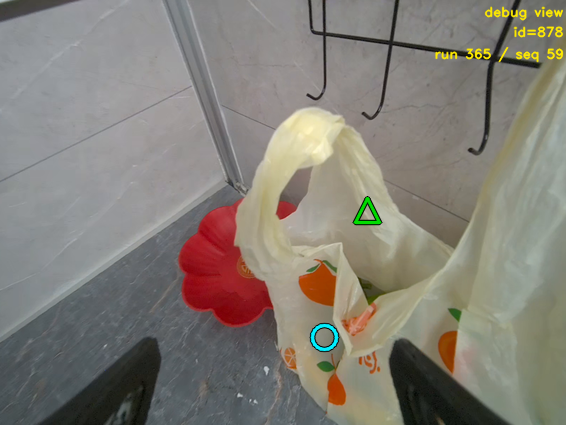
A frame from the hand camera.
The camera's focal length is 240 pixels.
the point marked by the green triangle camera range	6in.
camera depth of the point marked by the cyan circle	11in.
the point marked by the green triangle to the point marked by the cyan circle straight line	8in.
